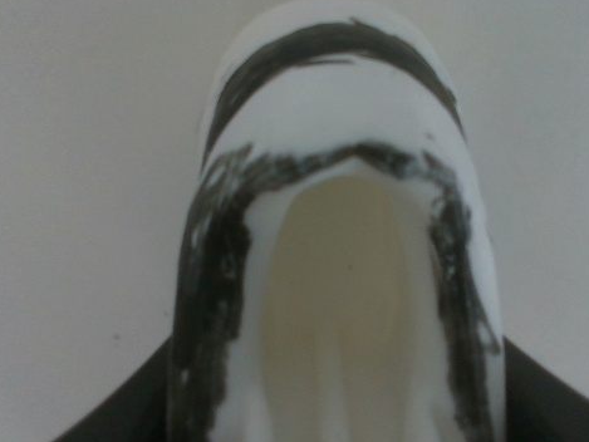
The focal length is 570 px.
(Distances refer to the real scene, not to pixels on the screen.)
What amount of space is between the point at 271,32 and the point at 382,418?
82 mm

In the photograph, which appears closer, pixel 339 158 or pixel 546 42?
pixel 339 158

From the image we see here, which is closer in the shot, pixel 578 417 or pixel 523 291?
pixel 578 417

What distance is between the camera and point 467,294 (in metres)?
0.138

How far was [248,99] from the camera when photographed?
0.087 metres

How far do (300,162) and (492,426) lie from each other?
5.4cm

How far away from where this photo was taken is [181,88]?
133mm

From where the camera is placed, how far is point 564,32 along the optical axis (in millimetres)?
126

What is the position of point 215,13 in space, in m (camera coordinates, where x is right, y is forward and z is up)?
(-0.018, 0.130, 0.047)

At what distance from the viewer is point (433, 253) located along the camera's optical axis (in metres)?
0.085

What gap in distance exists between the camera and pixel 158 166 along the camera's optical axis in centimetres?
13.7

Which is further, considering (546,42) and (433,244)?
(546,42)

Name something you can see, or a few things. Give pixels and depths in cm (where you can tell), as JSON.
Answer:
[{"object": "plain white counter", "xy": [25, 182]}, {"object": "white sneaker", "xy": [344, 232], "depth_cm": 10.5}]

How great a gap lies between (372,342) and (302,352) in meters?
0.012

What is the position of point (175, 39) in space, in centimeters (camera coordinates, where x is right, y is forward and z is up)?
(-2.7, 13.1, 4.1)

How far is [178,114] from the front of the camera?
0.442ft

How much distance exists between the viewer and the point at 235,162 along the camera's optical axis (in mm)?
76
